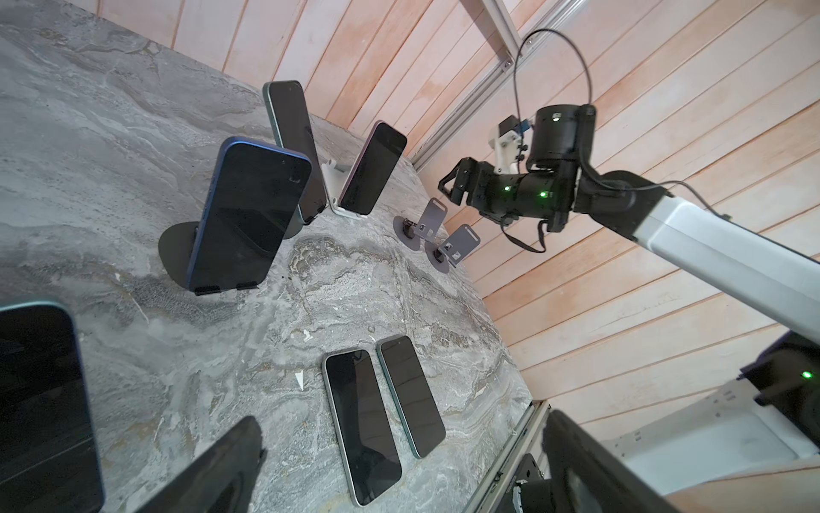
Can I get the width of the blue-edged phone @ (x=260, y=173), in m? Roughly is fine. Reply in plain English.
The estimated width of the blue-edged phone @ (x=260, y=173) is 0.07m.
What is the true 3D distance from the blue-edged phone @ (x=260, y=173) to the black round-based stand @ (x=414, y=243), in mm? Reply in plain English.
The distance from the blue-edged phone @ (x=260, y=173) to the black round-based stand @ (x=414, y=243) is 448mm.
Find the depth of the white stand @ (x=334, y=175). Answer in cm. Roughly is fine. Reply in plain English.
The distance from the camera to the white stand @ (x=334, y=175) is 54cm.
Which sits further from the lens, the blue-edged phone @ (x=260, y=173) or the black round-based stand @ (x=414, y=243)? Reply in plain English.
Of the black round-based stand @ (x=414, y=243) and the blue-edged phone @ (x=260, y=173), the camera is farther from the black round-based stand.
